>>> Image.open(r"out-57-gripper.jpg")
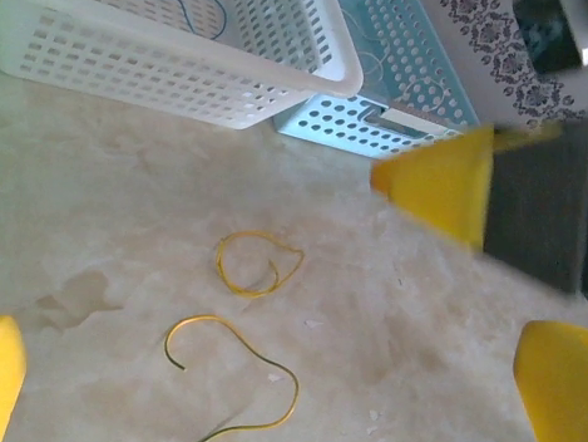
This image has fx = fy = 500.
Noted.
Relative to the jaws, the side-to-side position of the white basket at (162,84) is 6.9 centimeters left.
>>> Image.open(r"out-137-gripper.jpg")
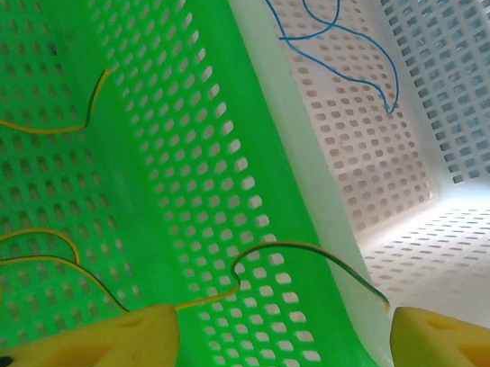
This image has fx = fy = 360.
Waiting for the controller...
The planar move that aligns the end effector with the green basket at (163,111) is 5.3 centimeters left and 3.7 centimeters up.
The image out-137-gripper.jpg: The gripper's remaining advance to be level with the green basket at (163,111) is 8.5 centimeters.
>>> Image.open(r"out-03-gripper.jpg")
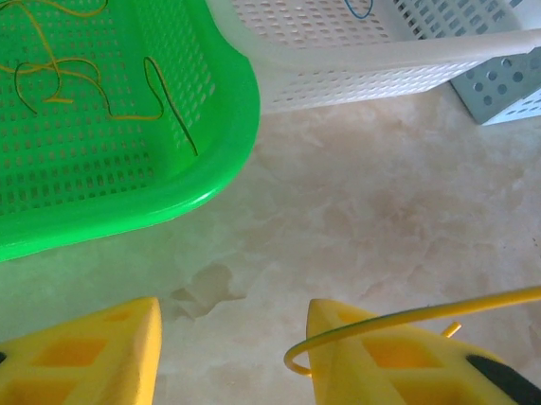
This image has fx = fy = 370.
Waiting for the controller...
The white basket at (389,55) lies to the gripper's right.
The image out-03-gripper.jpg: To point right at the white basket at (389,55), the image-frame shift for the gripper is up.
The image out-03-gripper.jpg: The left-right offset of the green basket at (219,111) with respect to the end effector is 0.8 centimeters left.
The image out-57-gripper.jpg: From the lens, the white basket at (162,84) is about 32.0 centimeters away.
